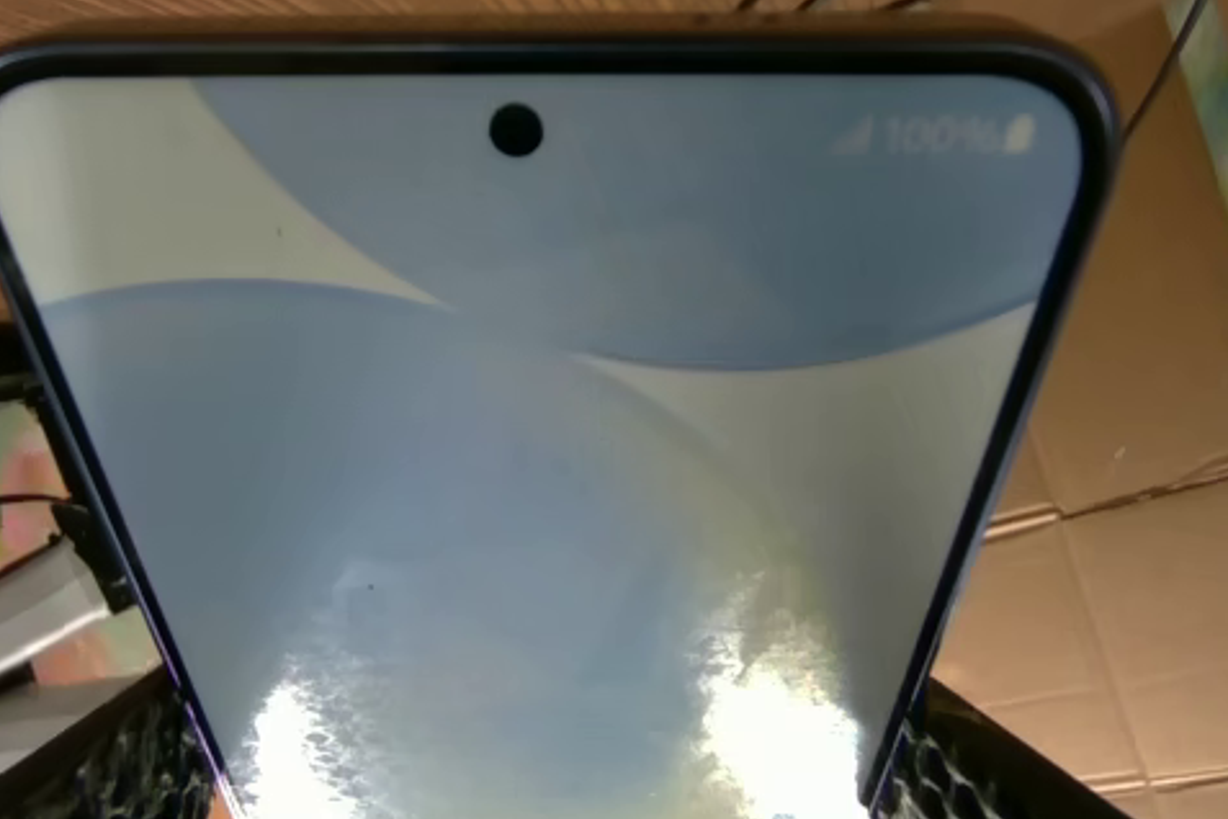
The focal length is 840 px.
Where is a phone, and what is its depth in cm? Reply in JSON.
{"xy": [539, 312], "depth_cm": 6.3}
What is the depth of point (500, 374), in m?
0.066
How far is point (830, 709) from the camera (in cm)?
8.5
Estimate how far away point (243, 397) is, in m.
0.067
